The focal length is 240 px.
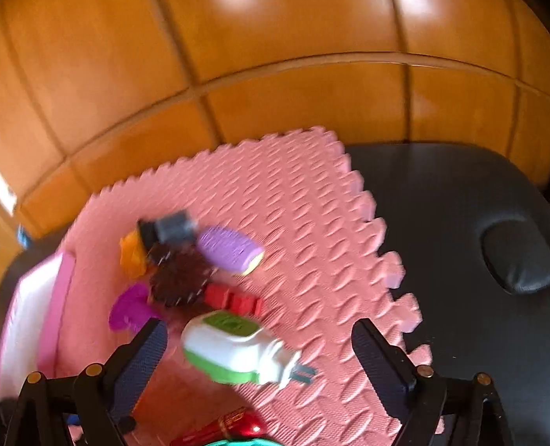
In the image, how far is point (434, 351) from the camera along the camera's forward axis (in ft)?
0.442

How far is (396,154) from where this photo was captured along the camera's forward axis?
0.342 meters

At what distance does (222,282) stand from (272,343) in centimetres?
10.5

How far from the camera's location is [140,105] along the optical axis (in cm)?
37.9

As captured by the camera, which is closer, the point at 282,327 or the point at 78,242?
the point at 282,327

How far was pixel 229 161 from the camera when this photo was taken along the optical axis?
15.86 inches

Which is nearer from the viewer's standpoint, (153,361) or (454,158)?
(153,361)

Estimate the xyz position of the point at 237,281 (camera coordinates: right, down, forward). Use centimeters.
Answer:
(-3.6, 5.6, 22.2)

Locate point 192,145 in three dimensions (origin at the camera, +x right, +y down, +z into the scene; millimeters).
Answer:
(-166, -162, 455)

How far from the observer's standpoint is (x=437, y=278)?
7.11 inches

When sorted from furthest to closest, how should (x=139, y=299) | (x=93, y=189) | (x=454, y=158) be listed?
(x=93, y=189) → (x=454, y=158) → (x=139, y=299)

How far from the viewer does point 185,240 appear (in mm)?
249

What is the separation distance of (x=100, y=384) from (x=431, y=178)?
383 mm

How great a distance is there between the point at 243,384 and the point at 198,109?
1.443 feet

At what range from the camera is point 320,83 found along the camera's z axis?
0.378m

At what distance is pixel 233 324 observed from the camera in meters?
0.146

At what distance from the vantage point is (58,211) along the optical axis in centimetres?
52.9

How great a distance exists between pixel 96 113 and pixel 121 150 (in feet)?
0.354

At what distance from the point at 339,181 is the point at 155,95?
366mm

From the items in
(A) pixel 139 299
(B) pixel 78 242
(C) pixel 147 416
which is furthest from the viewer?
(B) pixel 78 242

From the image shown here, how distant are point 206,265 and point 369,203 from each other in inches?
7.44

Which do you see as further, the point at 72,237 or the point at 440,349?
the point at 72,237

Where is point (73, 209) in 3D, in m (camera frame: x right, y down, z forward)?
(-0.592, -0.062, 0.531)
